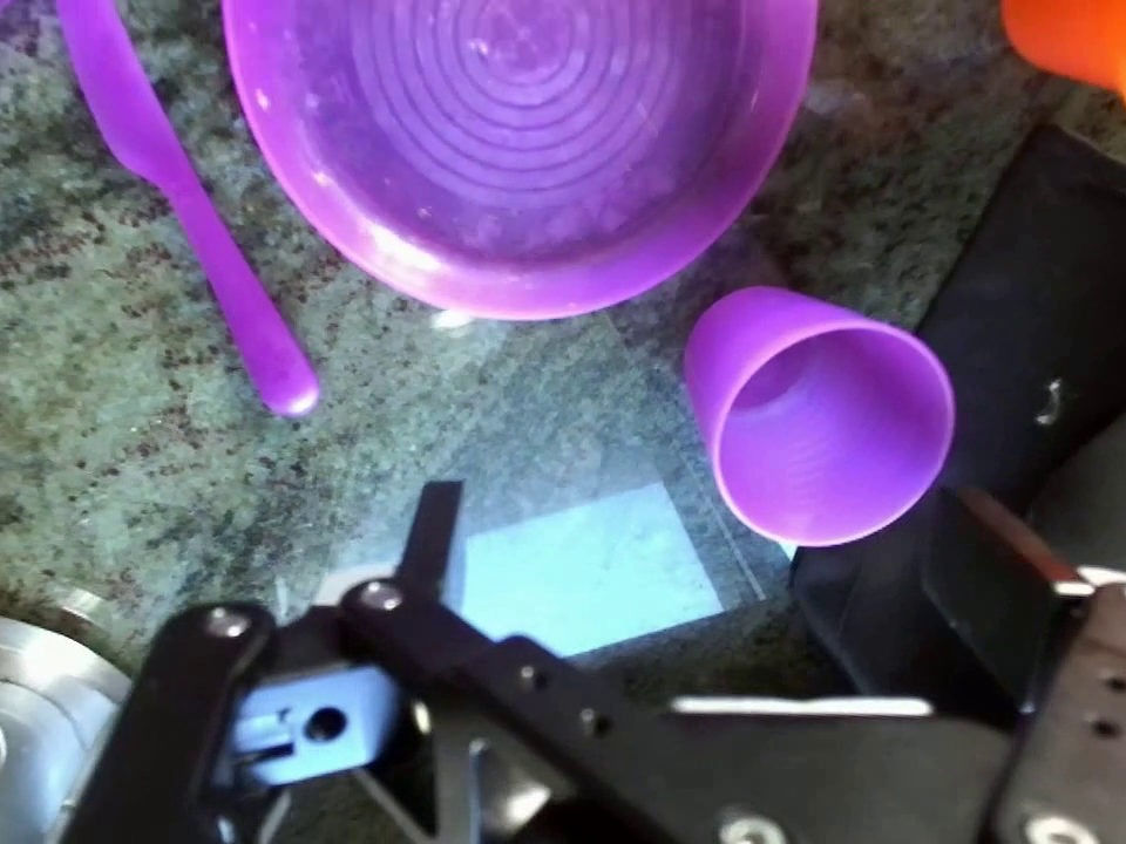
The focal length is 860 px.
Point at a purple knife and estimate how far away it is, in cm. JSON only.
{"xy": [185, 223], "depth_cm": 30.2}
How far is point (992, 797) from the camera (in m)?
0.075
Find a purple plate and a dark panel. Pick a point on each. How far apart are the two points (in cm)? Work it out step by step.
Purple plate: pixel (527, 152), depth ~ 30.2 cm
Dark panel: pixel (1087, 281), depth ~ 33.9 cm
Offset across the image ~ 22.4 cm
Depth offset = 33.9 - 30.2 = 3.7 cm
Distance = sqrt(offset across the image**2 + depth offset**2) = sqrt(22.4**2 + 3.7**2) = 22.7 cm
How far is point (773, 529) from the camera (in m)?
0.281
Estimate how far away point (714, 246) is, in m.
0.326
